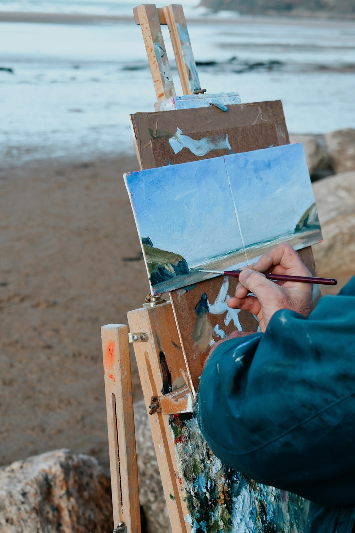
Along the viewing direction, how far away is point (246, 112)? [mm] ~1213 mm
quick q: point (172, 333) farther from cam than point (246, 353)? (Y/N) Y
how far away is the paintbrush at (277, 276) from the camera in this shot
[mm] ~1007 mm
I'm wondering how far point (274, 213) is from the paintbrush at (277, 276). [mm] ~232 mm
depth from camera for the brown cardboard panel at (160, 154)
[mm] ~1082 mm
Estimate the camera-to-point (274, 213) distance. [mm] ~1214 mm
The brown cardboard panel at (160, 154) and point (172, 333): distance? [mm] ~266 mm
